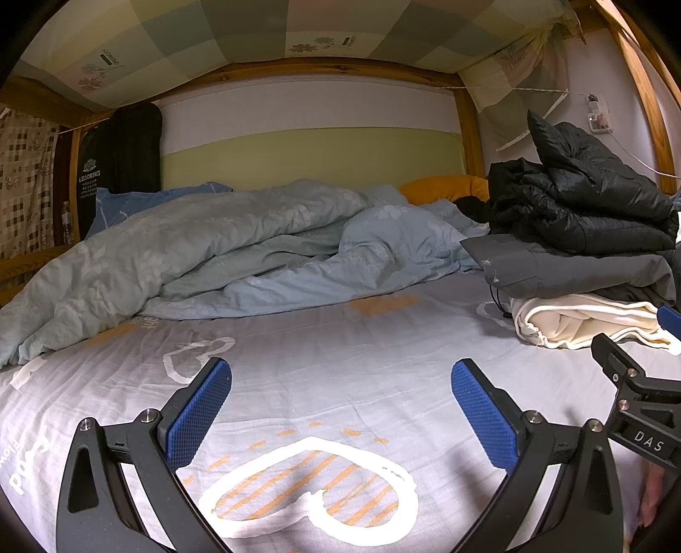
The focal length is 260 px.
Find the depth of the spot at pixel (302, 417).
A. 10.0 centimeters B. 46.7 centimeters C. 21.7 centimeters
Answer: C
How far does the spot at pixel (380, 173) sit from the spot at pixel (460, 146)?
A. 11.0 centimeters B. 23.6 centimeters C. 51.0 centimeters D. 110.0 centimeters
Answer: C
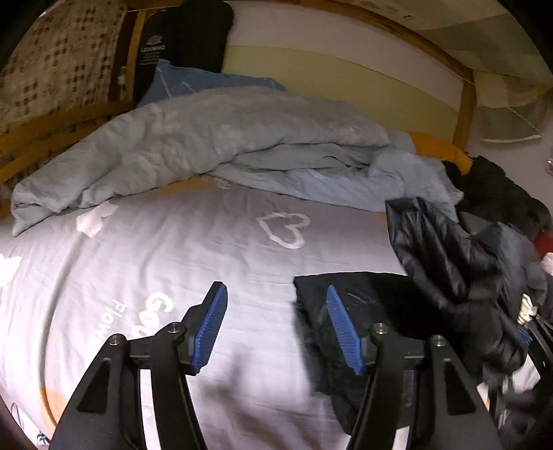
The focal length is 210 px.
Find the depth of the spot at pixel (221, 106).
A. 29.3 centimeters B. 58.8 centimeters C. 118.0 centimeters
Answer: B
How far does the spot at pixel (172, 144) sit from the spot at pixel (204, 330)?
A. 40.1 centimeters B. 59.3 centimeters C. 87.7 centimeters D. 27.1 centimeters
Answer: B
